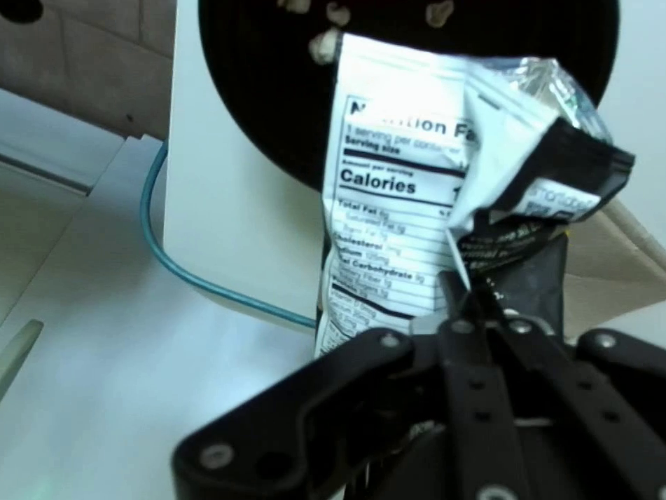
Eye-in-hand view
Query: Is point [617, 182] less than 6 cm away from where the picture was taken?
Result: No
Query: Who's closer to the camera, point [210, 233] or point [141, 383]? Tell me briefly.
Result: Point [210, 233] is in front.
Query: What's the difference between how far the packet @ [398, 186] is and how far point [370, 365] is from the camera? Tell me briefly.
Result: Close to 4.4 cm.
